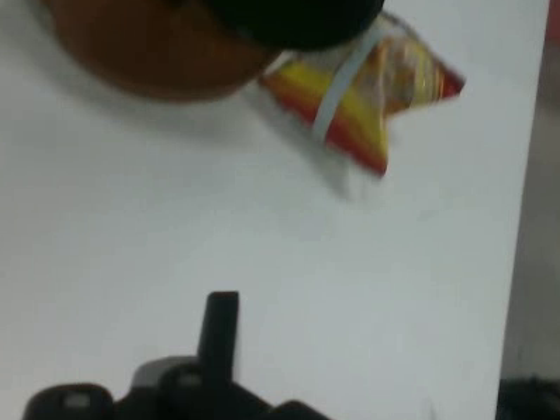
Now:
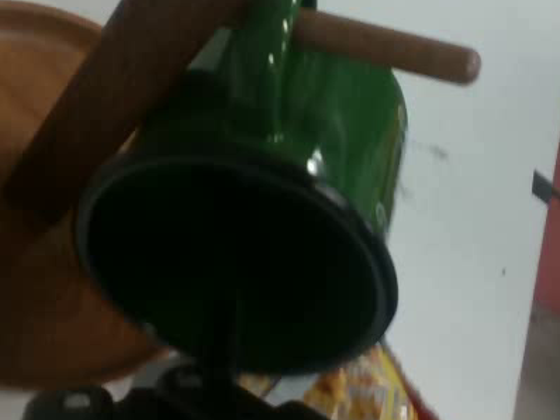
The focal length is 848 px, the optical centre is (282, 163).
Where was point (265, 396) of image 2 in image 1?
[335, 75]
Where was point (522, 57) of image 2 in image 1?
out of view
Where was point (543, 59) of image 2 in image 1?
out of view
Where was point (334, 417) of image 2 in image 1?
[381, 78]
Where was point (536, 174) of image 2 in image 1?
out of view
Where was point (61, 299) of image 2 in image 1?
[196, 44]
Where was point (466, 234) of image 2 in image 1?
out of view
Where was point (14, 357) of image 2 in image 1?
[176, 79]
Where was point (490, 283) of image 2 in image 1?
[510, 2]
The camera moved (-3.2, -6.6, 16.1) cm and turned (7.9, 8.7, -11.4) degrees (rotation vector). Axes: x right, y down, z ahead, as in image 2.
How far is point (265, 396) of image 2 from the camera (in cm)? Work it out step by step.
In image 1: (335, 75)
Lens distortion: small
Without the rotation = (335, 75) rotated by (-7.9, -8.7, 11.4) degrees = (211, 191)
Shift in y = 191 − 396 = -205 px
Pixels from centre = 191 − 163 = 28 px
Depth = (focal length × move down − pixels from centre × move ahead) / shift = (848 × (-6.6) − 28 × 16.1) / (-205) = (-5596.8 − 450.8) / (-205) = -6047.6 / (-205) = 29.5 cm
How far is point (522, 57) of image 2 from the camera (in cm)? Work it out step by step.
In image 1: out of view, so can't triangulate
Depth ≈ 54.2 cm
